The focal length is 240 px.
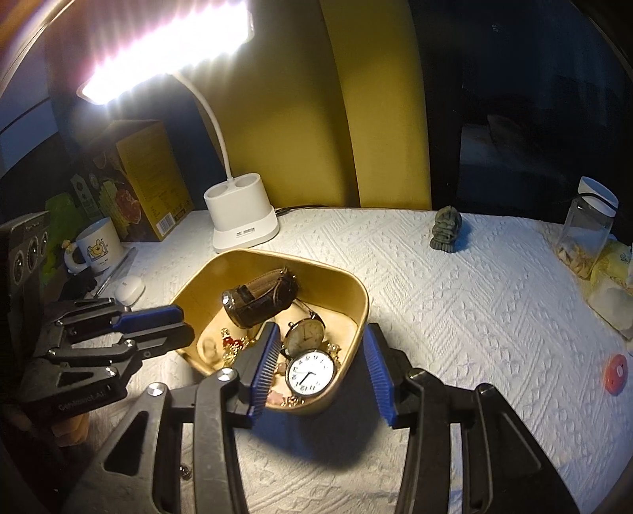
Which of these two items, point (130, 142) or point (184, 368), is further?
point (130, 142)

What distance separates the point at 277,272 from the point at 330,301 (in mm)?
55

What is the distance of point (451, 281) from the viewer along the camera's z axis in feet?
0.742

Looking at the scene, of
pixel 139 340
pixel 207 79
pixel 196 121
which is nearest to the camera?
pixel 139 340

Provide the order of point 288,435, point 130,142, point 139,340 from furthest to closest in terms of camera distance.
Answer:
1. point 130,142
2. point 288,435
3. point 139,340

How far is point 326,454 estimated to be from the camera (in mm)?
132

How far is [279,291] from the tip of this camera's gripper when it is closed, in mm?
67

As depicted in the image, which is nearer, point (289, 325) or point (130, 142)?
point (289, 325)

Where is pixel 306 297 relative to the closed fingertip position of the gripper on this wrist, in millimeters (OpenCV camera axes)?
(-14, -5, 98)

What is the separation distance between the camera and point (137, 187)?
0.320 metres

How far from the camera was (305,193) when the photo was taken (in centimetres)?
37.6

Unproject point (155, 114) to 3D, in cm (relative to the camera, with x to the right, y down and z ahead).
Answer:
(-32.3, -29.4, 32.5)

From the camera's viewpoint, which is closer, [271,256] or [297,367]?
[297,367]

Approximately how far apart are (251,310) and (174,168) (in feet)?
1.285

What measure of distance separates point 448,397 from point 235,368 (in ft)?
0.251

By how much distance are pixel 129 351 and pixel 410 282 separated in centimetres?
24.6

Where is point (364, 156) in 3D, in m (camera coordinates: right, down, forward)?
(0.061, -0.145, 0.301)

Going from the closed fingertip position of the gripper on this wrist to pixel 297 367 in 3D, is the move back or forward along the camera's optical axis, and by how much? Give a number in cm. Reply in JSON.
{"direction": "forward", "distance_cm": 4.3}

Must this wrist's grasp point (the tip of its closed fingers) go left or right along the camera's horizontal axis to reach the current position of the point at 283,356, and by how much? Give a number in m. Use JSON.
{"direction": "left", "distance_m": 0.032}

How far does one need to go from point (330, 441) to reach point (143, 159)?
0.484 metres

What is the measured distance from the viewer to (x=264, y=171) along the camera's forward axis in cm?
35.7

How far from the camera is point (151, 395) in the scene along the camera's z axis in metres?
0.057

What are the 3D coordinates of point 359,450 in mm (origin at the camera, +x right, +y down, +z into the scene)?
(28, 131, 131)

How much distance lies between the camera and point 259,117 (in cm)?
29.0

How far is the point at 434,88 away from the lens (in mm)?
217

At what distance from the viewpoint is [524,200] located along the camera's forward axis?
33.5cm

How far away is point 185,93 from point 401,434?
0.554m
